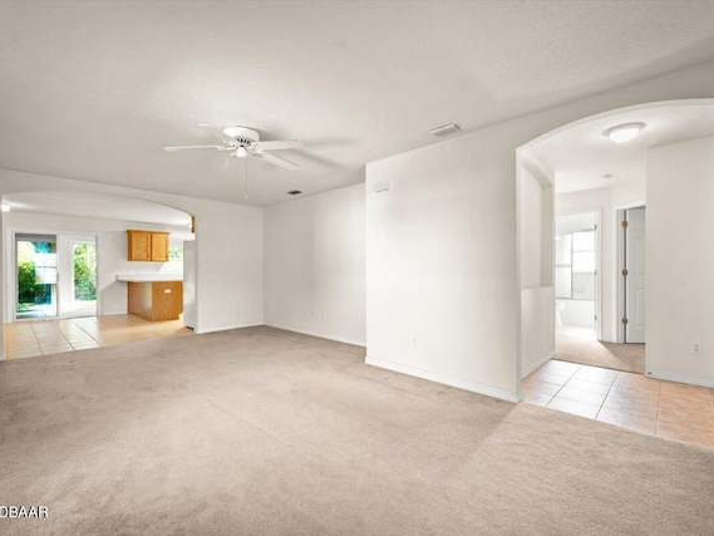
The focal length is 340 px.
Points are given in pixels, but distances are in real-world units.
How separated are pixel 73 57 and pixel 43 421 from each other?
2.88 metres

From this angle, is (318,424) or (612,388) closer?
(318,424)

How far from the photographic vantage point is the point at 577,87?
2.75 metres

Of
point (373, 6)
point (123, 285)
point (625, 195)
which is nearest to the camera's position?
point (373, 6)

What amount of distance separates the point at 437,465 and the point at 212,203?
6505mm

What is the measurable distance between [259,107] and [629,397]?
14.9 feet

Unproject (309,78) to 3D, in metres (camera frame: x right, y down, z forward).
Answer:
(-0.37, -1.43, 2.55)

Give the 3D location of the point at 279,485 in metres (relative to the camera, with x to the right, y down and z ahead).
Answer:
(-0.47, 1.30, 2.00)

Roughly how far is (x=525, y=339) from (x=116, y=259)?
10277mm

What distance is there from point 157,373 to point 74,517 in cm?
262

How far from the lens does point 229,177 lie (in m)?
5.27

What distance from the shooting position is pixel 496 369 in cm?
343

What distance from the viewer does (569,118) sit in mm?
3037

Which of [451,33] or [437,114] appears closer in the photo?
[451,33]

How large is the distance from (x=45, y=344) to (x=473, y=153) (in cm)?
737

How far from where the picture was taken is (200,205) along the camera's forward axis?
678 cm

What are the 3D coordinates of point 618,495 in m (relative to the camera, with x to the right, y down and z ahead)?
(1.49, 1.30, 1.98)

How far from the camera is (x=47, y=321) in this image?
8.06 m

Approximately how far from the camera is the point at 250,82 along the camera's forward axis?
2569 mm

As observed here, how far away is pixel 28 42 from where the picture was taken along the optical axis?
2.05 metres

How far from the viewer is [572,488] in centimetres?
203

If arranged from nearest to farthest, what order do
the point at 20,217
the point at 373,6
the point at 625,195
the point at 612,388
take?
the point at 373,6 → the point at 612,388 → the point at 625,195 → the point at 20,217
